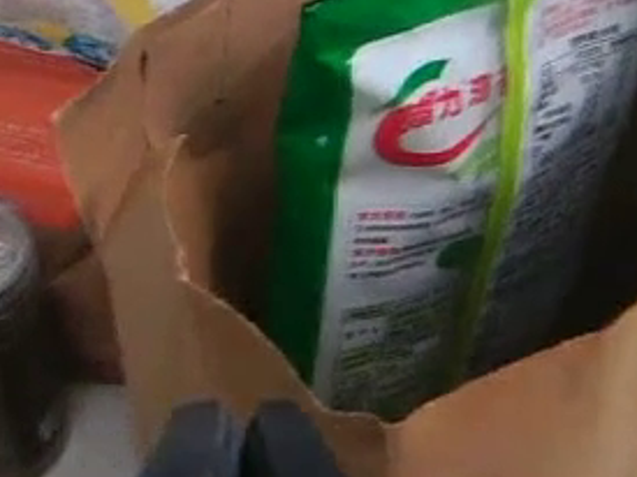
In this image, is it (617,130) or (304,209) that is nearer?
(304,209)

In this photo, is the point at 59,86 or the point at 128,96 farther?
the point at 59,86

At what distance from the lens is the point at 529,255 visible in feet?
1.380

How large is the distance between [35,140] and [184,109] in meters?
0.151

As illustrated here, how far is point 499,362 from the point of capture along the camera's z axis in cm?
45.9

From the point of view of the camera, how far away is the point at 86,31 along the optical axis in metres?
0.423

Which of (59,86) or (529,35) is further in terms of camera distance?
(59,86)

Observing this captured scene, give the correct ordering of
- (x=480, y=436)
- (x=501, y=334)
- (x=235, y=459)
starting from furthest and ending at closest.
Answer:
(x=501, y=334) > (x=480, y=436) > (x=235, y=459)

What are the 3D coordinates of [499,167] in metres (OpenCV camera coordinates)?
(0.057, -0.023, 0.370)

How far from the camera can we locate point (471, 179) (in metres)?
0.366

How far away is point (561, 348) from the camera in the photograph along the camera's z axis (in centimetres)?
23.1

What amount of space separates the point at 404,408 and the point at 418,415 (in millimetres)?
218

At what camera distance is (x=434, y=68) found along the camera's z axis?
0.334 metres

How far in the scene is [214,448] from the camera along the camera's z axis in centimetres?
10.3

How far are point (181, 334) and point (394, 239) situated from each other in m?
0.124

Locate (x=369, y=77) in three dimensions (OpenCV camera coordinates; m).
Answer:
(0.014, -0.045, 0.324)

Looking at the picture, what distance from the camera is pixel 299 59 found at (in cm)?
32.5

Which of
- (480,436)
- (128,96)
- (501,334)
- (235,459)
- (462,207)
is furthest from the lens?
(501,334)

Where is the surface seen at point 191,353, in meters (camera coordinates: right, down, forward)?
(-0.029, 0.026, 0.256)

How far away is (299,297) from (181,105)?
3.15 inches

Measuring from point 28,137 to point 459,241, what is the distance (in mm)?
197

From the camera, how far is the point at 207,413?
0.368ft

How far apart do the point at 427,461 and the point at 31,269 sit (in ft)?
0.846
